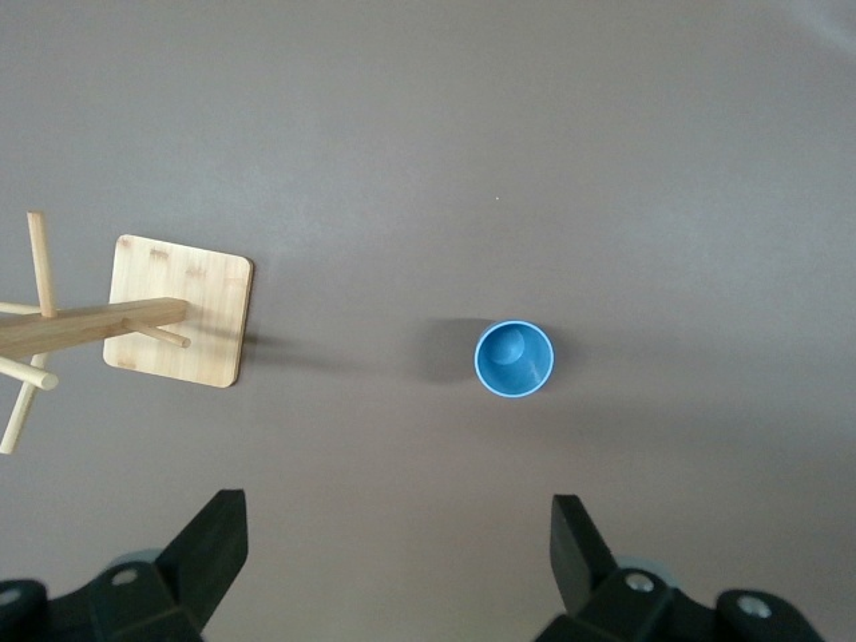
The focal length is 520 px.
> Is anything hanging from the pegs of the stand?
No, the pegs are empty.
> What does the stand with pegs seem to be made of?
It seems to be made of light-coloured wood.
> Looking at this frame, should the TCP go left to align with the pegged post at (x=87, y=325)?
yes
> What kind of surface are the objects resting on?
They are on a plain, smooth grey surface.
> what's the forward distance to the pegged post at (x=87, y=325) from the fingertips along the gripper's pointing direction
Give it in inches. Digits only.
10.7
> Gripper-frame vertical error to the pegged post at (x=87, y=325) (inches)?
up by 1.6
